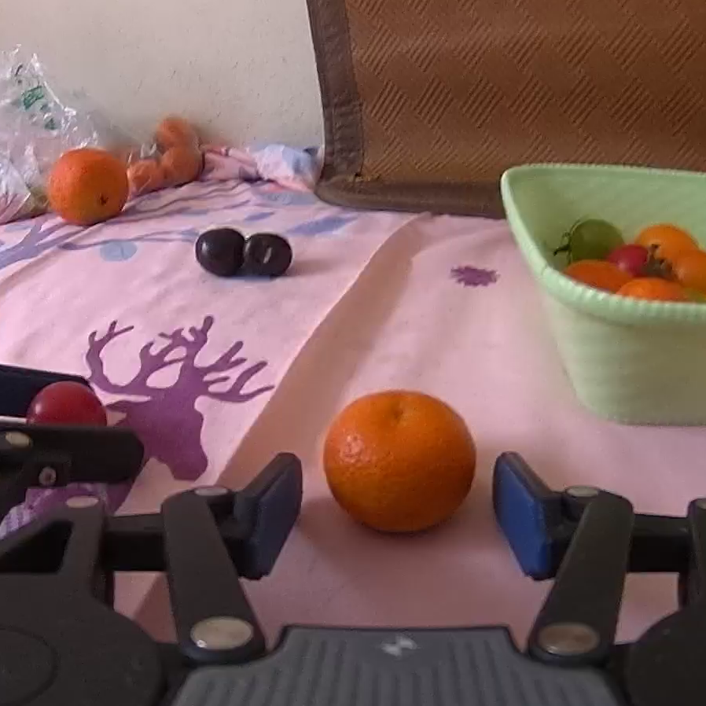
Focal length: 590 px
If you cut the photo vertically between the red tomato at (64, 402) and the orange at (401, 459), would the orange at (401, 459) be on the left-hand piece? no
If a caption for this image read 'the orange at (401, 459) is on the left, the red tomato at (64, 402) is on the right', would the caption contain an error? yes
